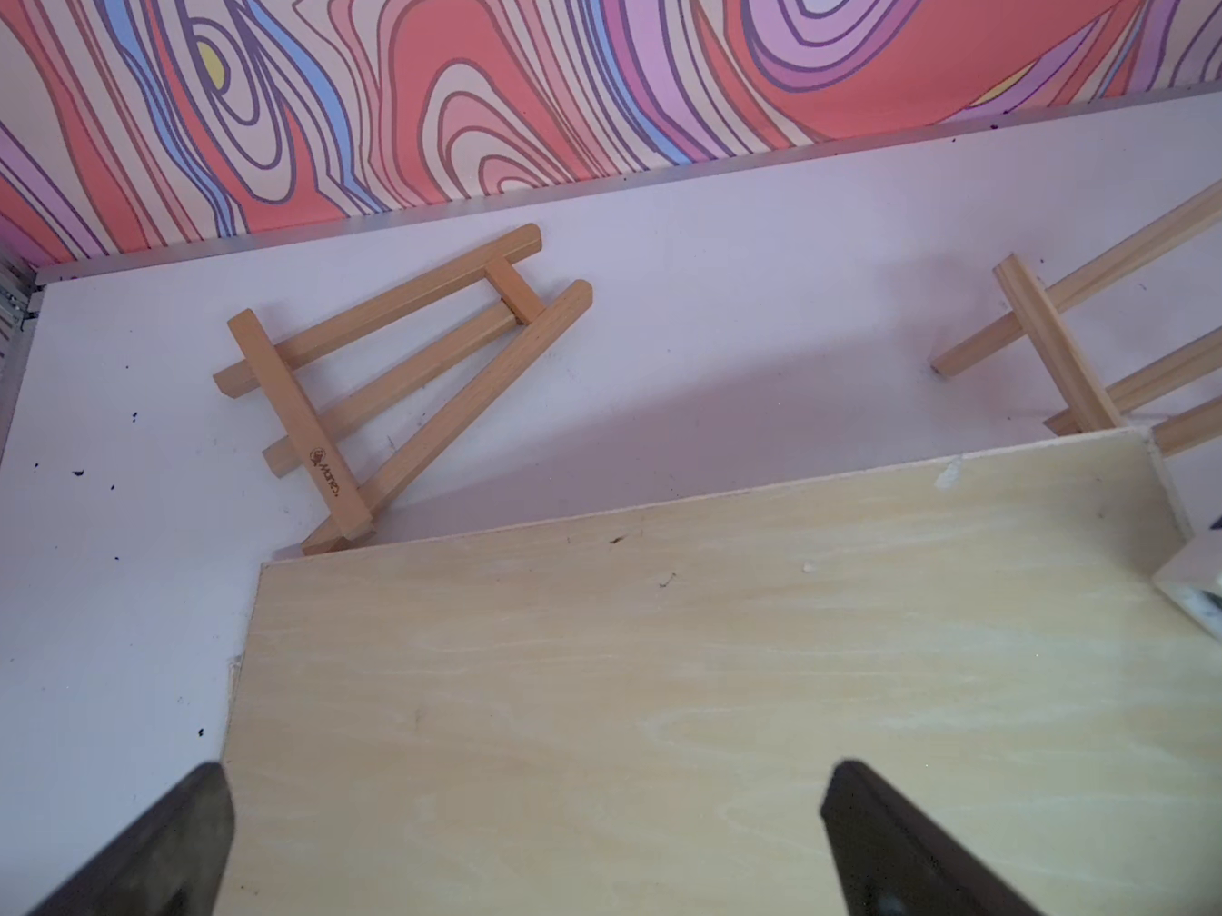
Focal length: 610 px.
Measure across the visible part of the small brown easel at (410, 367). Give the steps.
Physical size ≈ 26.2 cm
Edges: (285, 433), (580, 279)
Size in the image = √((580 − 285)² + (433 − 279)²) = 333 px
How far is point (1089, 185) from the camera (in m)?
0.521
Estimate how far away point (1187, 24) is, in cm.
54.2
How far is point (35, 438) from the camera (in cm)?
48.3
